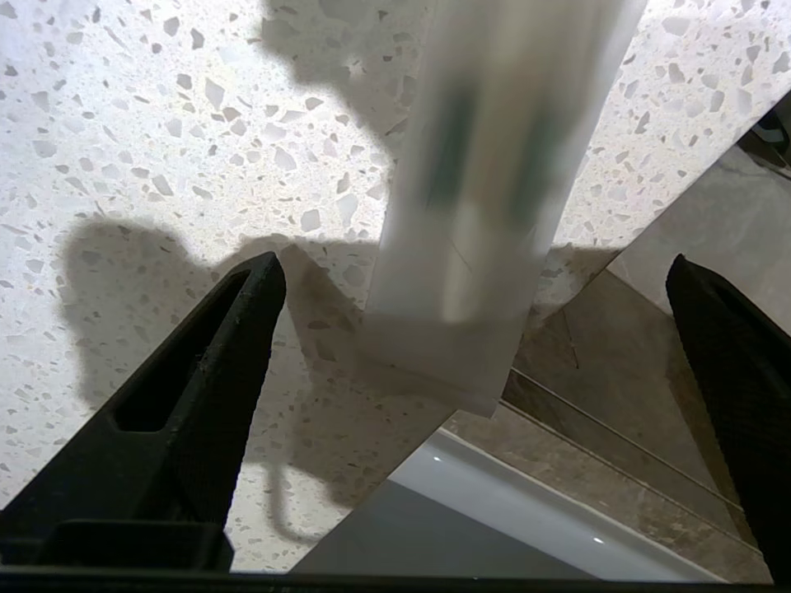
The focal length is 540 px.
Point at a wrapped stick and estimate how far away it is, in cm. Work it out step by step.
Location: (482, 207)
Edge pixels: (400, 151), (562, 212)
Span in pixels = √((562 - 400)² + (212 - 151)²) = 173 px
Real span ≈ 3.9 cm
Distance = focal length · real span / span in pixels = 540 · 3.9 / 173 = 12.2 cm
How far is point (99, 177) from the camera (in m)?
0.124
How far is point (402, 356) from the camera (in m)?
0.149
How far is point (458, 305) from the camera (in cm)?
13.9
